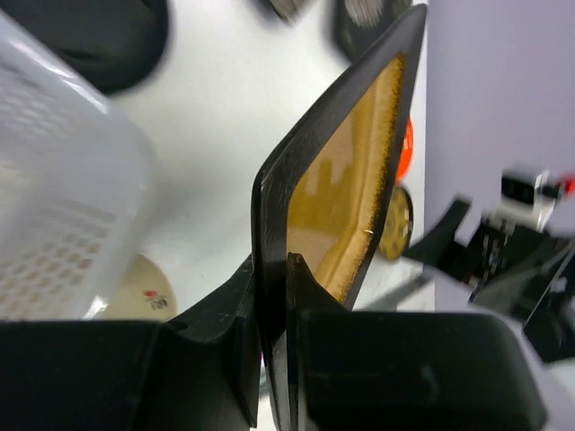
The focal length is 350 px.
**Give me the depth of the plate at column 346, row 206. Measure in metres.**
The plate at column 346, row 206 sits about 0.230m away.

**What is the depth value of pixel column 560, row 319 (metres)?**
It's roughly 0.393m from the lens.

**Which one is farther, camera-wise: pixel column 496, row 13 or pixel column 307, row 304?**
Pixel column 496, row 13 is farther.

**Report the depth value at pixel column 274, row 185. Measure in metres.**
0.105m.

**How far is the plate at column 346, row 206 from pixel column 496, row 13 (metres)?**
They're about 0.712m apart.

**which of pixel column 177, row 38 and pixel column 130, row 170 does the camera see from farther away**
Probably pixel column 177, row 38.

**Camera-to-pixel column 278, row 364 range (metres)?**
Close to 0.122m.

